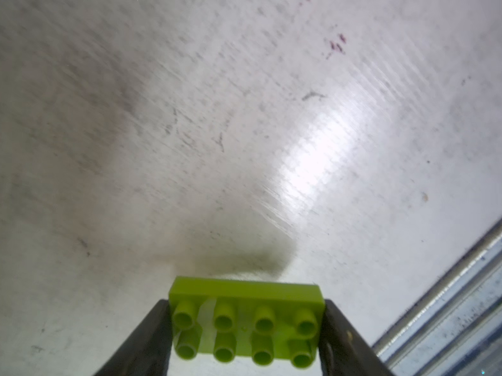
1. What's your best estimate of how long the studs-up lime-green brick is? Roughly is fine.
Around 6 centimetres
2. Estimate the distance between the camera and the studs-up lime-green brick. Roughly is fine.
Around 8 centimetres
